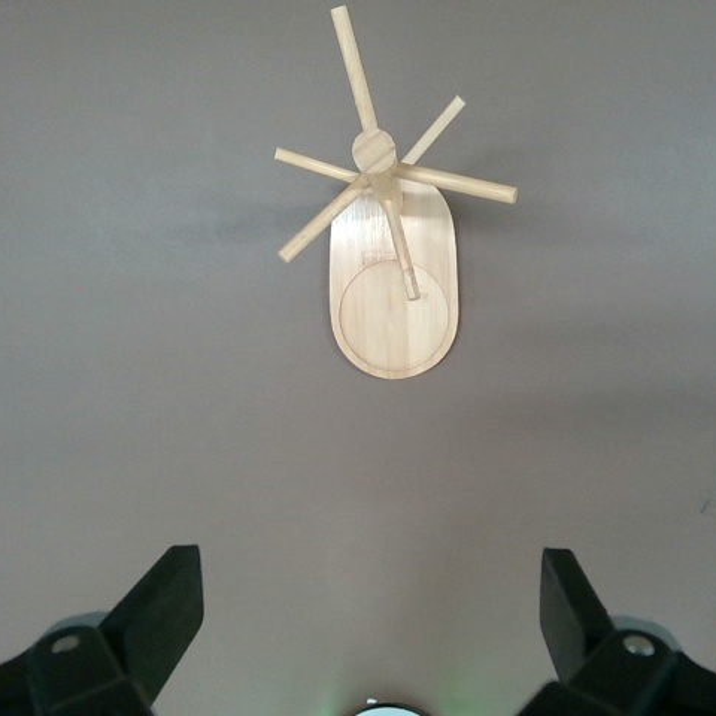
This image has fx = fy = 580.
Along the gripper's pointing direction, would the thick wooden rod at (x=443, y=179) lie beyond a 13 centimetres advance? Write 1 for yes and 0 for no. 1
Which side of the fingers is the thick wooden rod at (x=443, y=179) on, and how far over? 3.5 centimetres to the right
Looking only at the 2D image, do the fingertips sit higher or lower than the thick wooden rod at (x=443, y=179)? lower
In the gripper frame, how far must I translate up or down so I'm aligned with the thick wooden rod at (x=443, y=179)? 16.8 centimetres up
